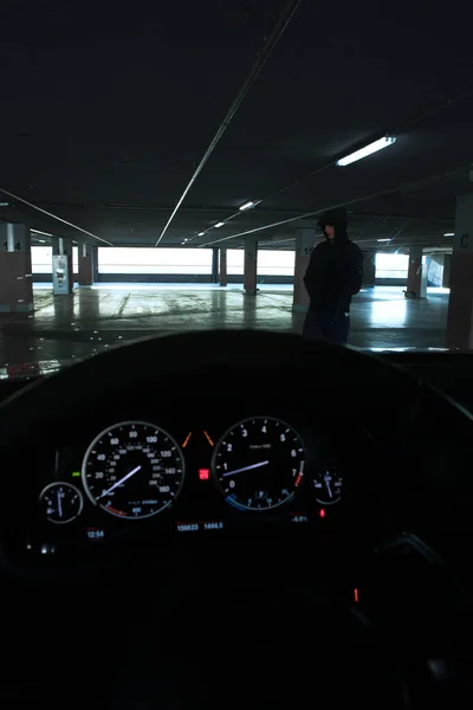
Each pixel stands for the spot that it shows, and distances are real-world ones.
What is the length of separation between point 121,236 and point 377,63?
29.0 meters

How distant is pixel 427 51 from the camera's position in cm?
461

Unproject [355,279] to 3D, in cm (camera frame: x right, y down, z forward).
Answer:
(129, -81, 590)

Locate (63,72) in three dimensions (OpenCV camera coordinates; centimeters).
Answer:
(-168, -273, 527)

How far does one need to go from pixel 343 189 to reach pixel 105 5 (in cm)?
1004

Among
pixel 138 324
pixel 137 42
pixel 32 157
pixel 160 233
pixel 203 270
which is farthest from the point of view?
pixel 203 270

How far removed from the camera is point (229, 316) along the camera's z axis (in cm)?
1906

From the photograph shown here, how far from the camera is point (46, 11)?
400 cm

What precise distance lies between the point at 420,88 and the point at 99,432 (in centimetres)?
544

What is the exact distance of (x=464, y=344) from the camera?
12805mm

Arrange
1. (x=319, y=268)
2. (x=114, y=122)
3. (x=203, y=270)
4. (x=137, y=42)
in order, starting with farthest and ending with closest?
(x=203, y=270) → (x=114, y=122) → (x=319, y=268) → (x=137, y=42)

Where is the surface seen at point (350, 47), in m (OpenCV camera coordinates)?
(0.96, -2.57, 4.55)

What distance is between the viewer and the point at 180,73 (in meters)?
5.29

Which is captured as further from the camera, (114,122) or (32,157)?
(32,157)

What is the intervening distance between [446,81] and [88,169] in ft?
24.4

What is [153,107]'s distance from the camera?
639 cm

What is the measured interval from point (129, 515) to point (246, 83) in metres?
4.96

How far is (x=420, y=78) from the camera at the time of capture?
5285 mm

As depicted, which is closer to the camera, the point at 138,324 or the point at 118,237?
the point at 138,324

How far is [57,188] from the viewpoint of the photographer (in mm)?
13492

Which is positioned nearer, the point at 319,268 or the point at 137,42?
the point at 137,42

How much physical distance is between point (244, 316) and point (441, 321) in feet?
24.0

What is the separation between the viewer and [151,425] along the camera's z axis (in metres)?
1.67
